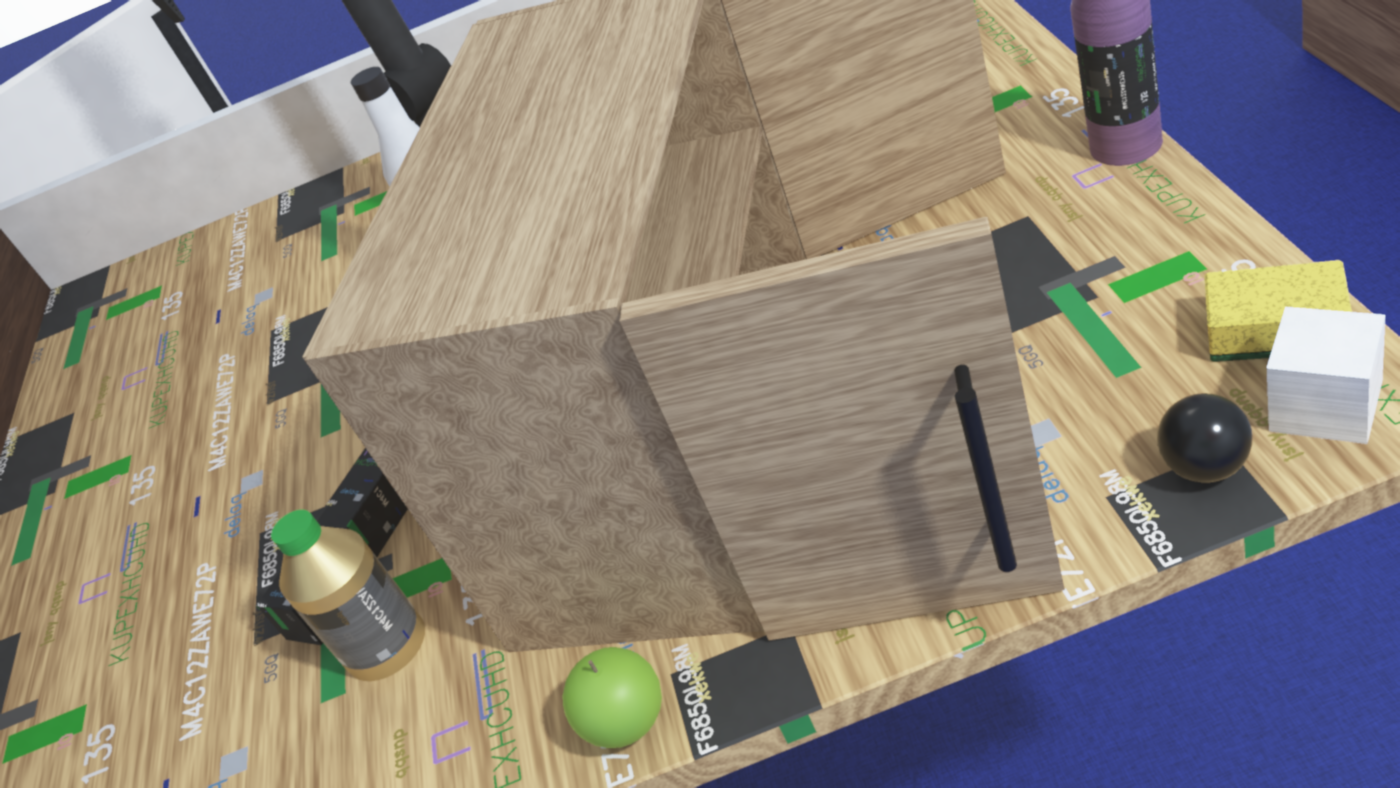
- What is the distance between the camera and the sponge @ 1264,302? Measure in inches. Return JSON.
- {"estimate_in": 34.5}
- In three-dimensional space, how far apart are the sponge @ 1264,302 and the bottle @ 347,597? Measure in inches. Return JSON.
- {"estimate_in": 25.8}
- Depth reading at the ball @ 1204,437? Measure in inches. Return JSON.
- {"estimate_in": 31.1}
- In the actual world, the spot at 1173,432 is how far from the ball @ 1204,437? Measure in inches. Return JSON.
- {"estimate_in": 0.8}
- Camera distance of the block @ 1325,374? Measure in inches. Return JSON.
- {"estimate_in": 31.0}
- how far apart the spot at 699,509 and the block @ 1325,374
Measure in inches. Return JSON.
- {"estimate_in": 15.4}
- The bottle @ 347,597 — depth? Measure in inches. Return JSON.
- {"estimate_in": 34.6}
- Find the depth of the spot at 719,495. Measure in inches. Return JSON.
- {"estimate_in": 29.5}
